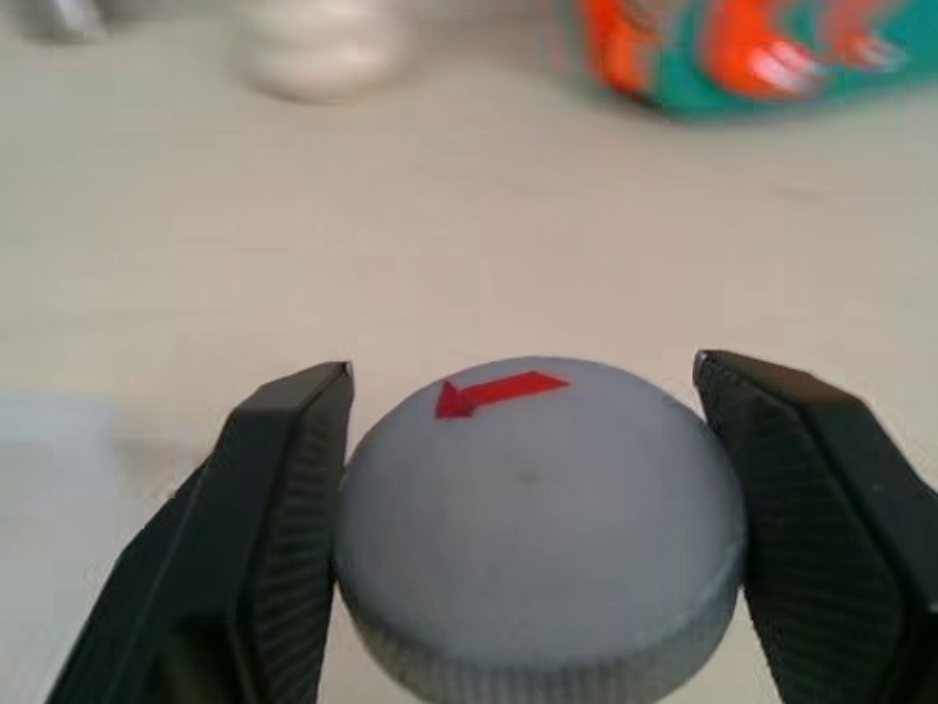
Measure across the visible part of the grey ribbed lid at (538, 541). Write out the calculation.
Real size ≈ 4.2 cm
Endpoints: (342, 516), (742, 569)
Apparent size = √((742 − 342)² + (569 − 516)²) = 403 px
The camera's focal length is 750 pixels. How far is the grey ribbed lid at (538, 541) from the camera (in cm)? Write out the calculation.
Depth = focal length × real size ÷ apparent size = 750 × 4.2 ÷ 403 = 7.8 cm
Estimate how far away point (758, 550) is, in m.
0.078
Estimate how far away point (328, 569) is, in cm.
8.0
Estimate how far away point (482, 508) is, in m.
0.077
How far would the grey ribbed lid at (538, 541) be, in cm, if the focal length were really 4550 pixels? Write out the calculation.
Depth = focal length × real size ÷ apparent size = 4550 × 4.2 ÷ 403 = 47.4 cm
